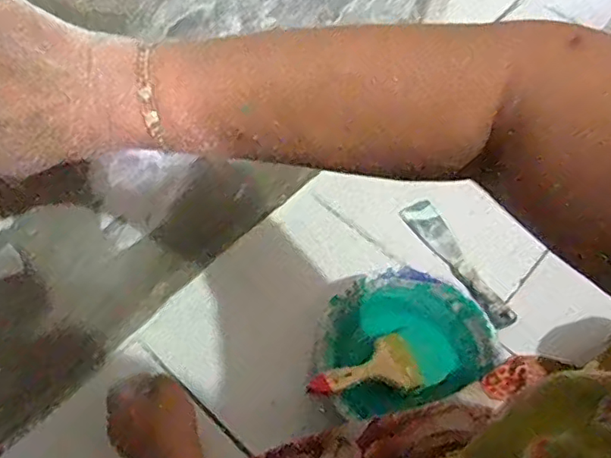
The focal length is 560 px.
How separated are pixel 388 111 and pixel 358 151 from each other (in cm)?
2.9

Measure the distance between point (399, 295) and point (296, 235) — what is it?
0.551ft

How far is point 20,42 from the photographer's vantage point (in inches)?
9.98

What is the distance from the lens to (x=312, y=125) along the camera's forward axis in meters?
0.29

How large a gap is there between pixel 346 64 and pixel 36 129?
15.2 cm

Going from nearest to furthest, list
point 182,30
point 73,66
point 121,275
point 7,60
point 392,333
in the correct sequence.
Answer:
point 7,60 → point 73,66 → point 182,30 → point 121,275 → point 392,333

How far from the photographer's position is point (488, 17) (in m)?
1.12

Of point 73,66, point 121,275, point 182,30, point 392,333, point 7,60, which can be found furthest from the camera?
point 392,333

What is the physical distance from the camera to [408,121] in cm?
28.0

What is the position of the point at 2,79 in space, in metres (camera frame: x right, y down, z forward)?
(-0.132, -0.065, 0.246)

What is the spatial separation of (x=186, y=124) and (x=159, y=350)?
44.2 cm

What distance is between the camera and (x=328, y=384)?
0.58 meters

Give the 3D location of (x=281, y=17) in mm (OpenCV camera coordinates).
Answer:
(-21, -185, 494)

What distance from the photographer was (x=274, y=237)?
764 millimetres

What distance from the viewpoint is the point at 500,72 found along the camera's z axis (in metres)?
0.27

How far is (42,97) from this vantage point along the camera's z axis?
0.26 m

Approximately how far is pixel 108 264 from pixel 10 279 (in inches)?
4.09

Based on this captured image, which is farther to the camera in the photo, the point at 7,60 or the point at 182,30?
the point at 182,30

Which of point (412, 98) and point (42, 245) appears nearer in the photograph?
point (412, 98)

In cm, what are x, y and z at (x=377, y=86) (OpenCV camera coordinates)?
(3.5, -6.9, 27.6)

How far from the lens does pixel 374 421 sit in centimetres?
58.5

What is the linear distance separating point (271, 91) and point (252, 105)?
1.2cm

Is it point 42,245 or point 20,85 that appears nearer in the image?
point 20,85
